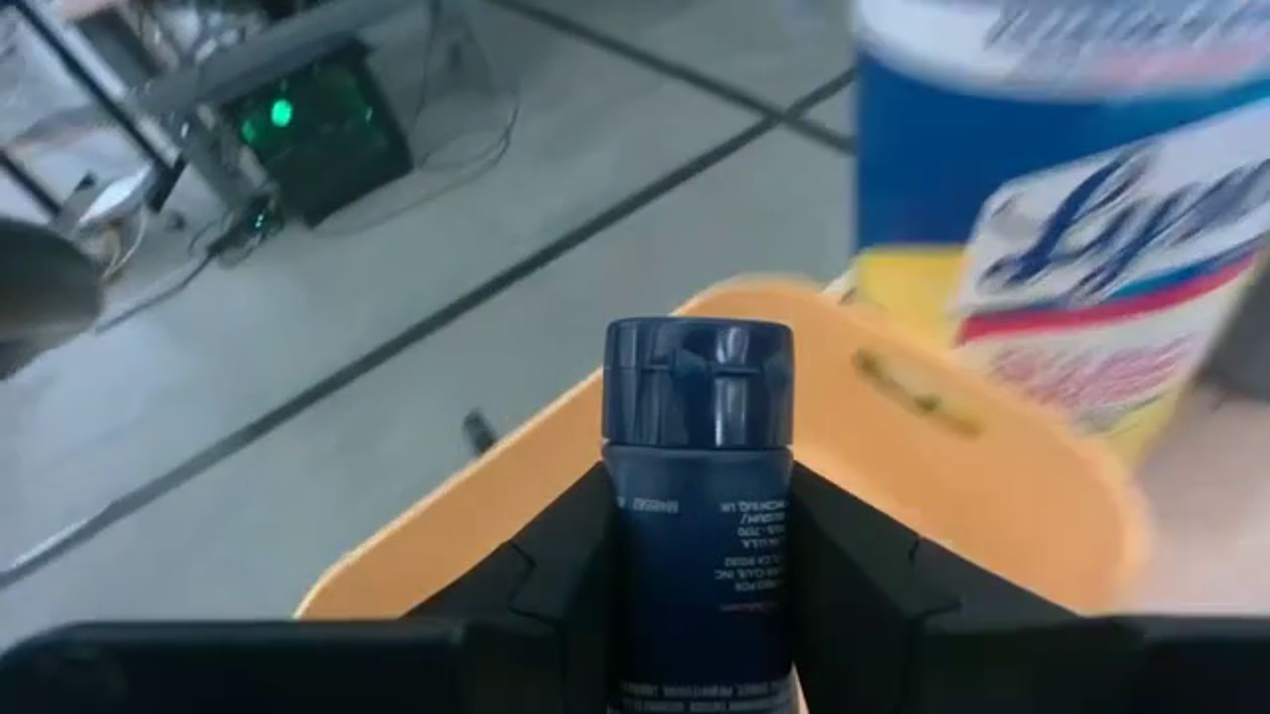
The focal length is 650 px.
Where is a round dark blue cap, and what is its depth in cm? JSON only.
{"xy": [699, 373], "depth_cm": 8.5}
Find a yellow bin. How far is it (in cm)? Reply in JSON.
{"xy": [959, 459], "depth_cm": 20.2}
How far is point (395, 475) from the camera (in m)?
1.466
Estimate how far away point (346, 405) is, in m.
1.666
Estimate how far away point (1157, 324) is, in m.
0.155
